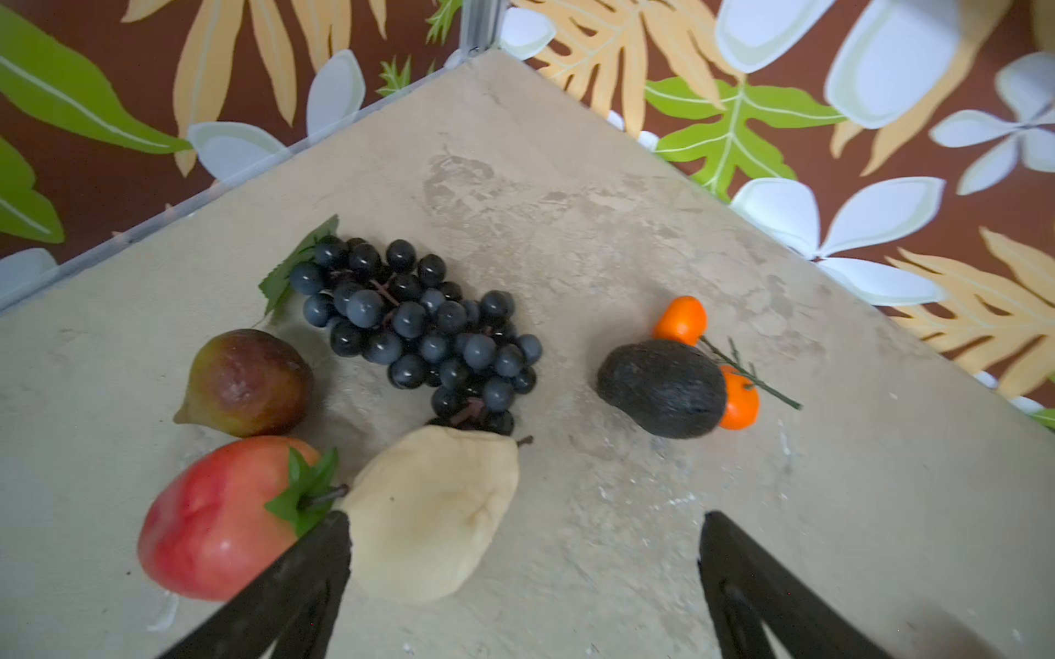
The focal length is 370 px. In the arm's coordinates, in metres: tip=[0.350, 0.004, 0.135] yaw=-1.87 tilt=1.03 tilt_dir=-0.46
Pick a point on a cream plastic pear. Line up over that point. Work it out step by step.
Cream plastic pear: at (427, 514)
Spot straight below the gripper: (474, 550)
Gap right in the picture ≈ -0.021 m
Gap up in the picture ≈ 0.011 m
Picture right, in the arm's axes = (cos(yaw), sin(yaw)) = (cos(-1.87), sin(-1.87)) = (-0.295, -0.956)
Picture up, in the arm's axes = (-sin(yaw), cos(yaw)) = (0.956, -0.295)
Move = gap right × picture right + gap up × picture up = -0.021 × (-0.295, -0.956) + 0.011 × (0.956, -0.295) = (0.017, 0.017) m
Goal = tip + move = (0.350, 0.004) + (0.017, 0.017) = (0.367, 0.021) m
Length of the move = √(0.017² + 0.017²) = 0.024 m
Lined up before the move (within 0.02 m)? 0.024 ≥ 0.02, so no
